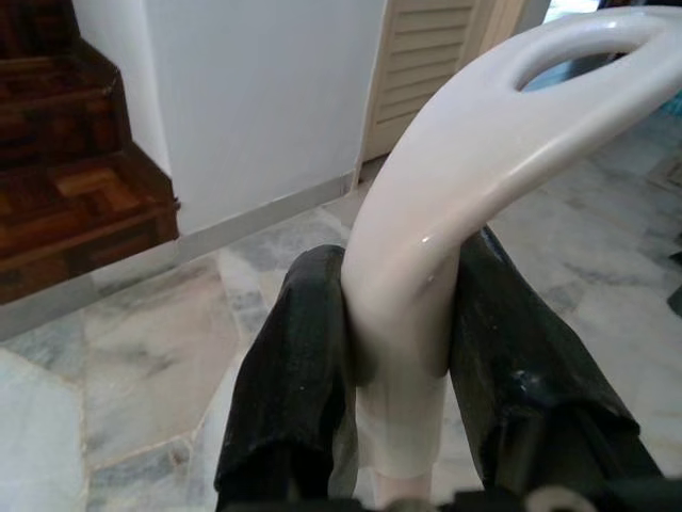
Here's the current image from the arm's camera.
Which has more distance from the camera: point (156,482) or point (345,321)?
(A) point (156,482)
(B) point (345,321)
=> A
Based on this photo, what's the distance between point (167,297) and point (456,278)?
(A) 1849 mm
(B) 986 mm
(C) 526 mm
=> B
So is point (167,297) further from the camera than 2000 mm, would you say?
(A) Yes
(B) No
=> B
How far from the camera would you say point (407,305) is?
(A) 42 mm
(B) 66 mm
(C) 26 mm
(D) 17 mm
=> B
Which has the larger distance to the camera, point (408,364) or point (61,254)?
(A) point (61,254)
(B) point (408,364)
=> A
